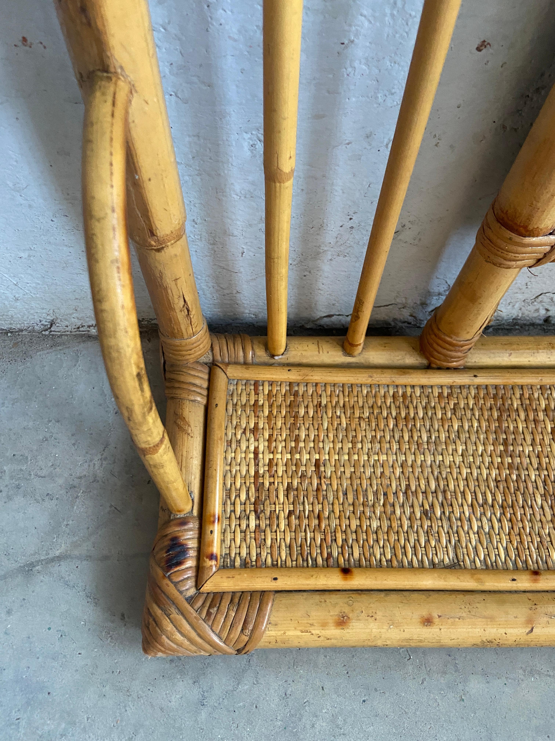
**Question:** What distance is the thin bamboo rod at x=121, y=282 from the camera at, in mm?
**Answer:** I'd estimate 244 mm.

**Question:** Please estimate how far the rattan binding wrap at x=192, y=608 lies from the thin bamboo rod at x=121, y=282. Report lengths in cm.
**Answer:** approx 20.6 cm

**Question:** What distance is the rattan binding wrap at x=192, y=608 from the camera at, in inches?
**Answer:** I'd say 14.1 in.

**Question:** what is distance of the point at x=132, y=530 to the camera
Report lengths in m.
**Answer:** I'd say 0.446 m.

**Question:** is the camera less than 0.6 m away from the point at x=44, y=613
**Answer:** yep

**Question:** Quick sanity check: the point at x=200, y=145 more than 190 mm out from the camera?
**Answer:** yep

